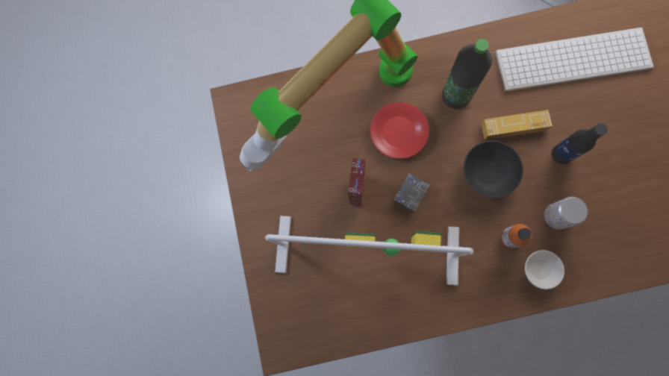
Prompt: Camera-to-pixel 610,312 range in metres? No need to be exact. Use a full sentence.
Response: The depth of pixel 610,312 is 2.1 metres.

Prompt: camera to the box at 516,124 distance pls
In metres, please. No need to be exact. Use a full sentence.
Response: The camera sees the box at 516,124 at a depth of 1.4 metres.

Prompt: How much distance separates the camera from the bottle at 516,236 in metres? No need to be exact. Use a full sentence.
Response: The range from the camera to the bottle at 516,236 is 1.2 metres.

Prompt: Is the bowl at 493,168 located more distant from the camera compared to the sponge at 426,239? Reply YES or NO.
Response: YES

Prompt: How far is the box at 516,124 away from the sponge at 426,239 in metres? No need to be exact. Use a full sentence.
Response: The Euclidean distance from the box at 516,124 to the sponge at 426,239 measures 0.5 metres.

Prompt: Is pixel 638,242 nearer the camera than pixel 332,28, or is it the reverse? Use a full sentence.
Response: For pixel 638,242 versus pixel 332,28, closer to the camera is pixel 638,242.

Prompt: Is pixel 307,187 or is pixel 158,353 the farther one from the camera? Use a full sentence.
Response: Between pixel 307,187 and pixel 158,353, the object deeper in the scene is pixel 158,353.

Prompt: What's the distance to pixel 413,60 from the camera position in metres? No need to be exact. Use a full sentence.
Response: The estimated depth of pixel 413,60 from the camera is 1.3 metres.

